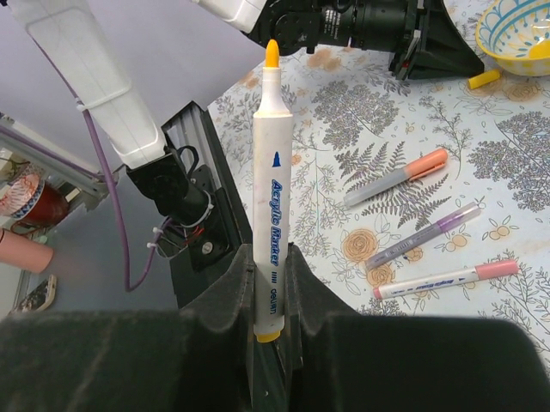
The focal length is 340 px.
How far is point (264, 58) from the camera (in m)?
0.71
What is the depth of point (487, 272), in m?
0.29
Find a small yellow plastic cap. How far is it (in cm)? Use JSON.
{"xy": [490, 76], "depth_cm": 37.5}
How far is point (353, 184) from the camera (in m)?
0.41
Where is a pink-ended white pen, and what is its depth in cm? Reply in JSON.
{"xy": [503, 268], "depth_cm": 28.3}
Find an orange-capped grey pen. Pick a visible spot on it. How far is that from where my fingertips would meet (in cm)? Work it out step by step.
Where the fingertips would meet: pixel (272, 253), depth ~ 14.9 cm
Orange-capped grey pen: pixel (432, 162), depth ~ 35.1 cm
Forward = object depth - fingertip depth = 35.1 - 14.9 = 20.2 cm
Right of the fingertips ~ 16.6 cm
Down from the fingertips ~ -6.8 cm
Distance = sqrt(forward**2 + right**2 + down**2) = sqrt(20.2**2 + 16.6**2 + (-6.8)**2) = 27.0 cm
